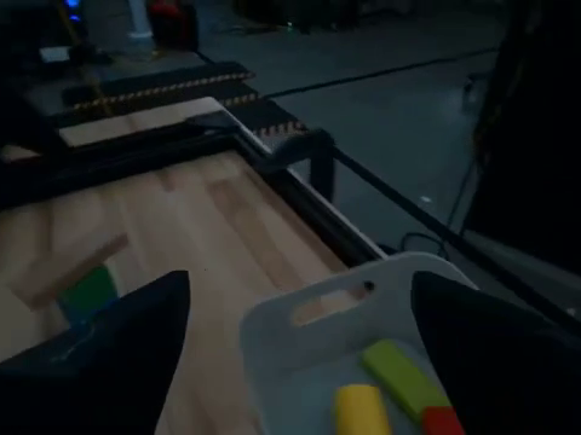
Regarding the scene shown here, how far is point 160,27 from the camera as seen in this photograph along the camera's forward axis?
3460 millimetres

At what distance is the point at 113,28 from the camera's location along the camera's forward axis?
3754mm

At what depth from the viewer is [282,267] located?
13.53 inches

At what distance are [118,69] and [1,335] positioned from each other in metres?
3.482

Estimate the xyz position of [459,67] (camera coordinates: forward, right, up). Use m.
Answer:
(3.262, 1.368, 1.224)

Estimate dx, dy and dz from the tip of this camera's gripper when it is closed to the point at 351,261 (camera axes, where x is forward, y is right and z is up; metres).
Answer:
(0.230, 0.048, -0.019)

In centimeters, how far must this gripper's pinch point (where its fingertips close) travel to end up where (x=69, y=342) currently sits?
6.2

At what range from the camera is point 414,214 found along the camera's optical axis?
1.746 m

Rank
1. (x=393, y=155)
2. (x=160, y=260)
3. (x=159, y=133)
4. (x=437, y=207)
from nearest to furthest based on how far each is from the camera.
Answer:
1. (x=160, y=260)
2. (x=159, y=133)
3. (x=437, y=207)
4. (x=393, y=155)

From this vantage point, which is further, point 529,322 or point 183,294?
point 183,294

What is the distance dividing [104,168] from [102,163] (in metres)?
0.012

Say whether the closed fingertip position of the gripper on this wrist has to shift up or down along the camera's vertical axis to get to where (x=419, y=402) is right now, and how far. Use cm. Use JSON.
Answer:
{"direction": "down", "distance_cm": 9.2}

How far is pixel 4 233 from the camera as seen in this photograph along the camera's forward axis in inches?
14.63

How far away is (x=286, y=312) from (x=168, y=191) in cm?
26.1

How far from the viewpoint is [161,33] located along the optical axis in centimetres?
349.0

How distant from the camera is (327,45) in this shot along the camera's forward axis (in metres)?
3.760

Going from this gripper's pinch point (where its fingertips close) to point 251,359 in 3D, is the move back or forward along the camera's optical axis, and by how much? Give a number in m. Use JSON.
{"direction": "forward", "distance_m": 0.095}

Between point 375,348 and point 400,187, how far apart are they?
5.670ft

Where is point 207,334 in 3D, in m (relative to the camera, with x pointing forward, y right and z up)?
(0.289, -0.062, -0.087)

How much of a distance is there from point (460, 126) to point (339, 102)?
30.94 inches

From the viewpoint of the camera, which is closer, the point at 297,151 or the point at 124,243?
the point at 124,243

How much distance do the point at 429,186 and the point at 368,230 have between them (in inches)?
18.62

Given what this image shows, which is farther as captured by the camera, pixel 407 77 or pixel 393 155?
pixel 407 77

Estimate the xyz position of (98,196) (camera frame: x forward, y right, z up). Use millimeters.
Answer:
(424, -214, 24)

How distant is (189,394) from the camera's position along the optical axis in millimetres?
252

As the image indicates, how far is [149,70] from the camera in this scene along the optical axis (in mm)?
3192

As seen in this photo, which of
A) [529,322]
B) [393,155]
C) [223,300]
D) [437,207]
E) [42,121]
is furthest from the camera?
[393,155]
